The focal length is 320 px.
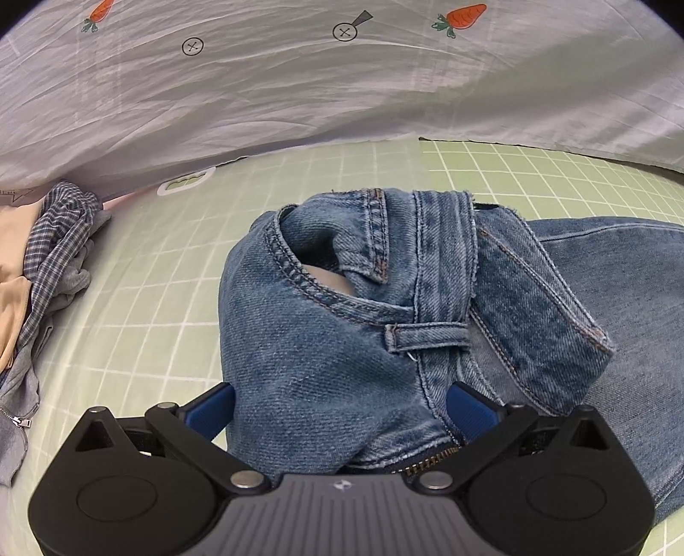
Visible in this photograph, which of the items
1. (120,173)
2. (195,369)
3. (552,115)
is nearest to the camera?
(195,369)

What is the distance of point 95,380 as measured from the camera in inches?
7.99

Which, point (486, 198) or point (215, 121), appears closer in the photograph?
point (486, 198)

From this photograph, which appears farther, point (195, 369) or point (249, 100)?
point (249, 100)

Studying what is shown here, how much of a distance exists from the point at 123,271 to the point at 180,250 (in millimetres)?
77

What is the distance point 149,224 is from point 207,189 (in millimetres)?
83

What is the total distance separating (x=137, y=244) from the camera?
0.30 meters

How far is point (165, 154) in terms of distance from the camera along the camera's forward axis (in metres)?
0.35

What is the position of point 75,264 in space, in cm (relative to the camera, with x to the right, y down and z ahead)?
(-31.1, -5.2, 27.1)

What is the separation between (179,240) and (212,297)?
0.345 ft

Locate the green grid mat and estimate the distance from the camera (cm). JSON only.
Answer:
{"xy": [141, 299], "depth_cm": 24.9}

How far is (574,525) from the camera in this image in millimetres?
37

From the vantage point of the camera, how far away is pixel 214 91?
0.30 metres

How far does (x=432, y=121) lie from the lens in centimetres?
32.9

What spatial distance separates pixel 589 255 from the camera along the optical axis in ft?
0.60

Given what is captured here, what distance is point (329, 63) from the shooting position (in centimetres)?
28.5

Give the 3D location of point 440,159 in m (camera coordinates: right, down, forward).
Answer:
(0.103, -0.161, 0.306)

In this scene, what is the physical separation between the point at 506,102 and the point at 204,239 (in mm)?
378
